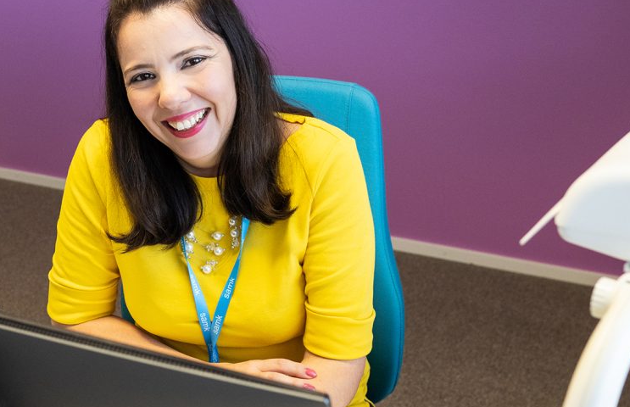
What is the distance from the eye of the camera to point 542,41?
2455 millimetres

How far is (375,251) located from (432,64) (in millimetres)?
1481

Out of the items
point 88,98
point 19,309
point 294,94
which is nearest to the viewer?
point 294,94

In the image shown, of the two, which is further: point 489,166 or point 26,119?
point 26,119

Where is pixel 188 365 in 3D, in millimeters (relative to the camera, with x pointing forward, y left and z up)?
(557, 90, -116)

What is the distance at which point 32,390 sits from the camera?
0.61 metres

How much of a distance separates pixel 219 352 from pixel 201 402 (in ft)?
2.32

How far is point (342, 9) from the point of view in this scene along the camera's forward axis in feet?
8.70

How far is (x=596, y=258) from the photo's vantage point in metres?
2.66

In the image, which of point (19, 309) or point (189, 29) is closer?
point (189, 29)

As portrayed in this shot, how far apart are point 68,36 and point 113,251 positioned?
216cm

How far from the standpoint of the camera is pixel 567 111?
8.24 ft

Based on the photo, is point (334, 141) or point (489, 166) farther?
point (489, 166)

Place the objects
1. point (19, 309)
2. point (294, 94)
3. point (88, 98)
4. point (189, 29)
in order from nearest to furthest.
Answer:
1. point (189, 29)
2. point (294, 94)
3. point (19, 309)
4. point (88, 98)

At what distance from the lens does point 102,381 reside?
59cm

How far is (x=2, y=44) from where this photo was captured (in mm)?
3310

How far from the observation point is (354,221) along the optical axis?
119 centimetres

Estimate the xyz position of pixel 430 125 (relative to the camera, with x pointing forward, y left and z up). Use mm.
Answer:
(2701, -396, 270)

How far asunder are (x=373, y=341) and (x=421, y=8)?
1.51 meters

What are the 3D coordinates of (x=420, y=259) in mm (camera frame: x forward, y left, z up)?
(2912, -393, -209)

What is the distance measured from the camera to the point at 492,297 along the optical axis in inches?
106

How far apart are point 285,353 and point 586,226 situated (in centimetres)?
83

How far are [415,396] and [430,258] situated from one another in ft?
2.55
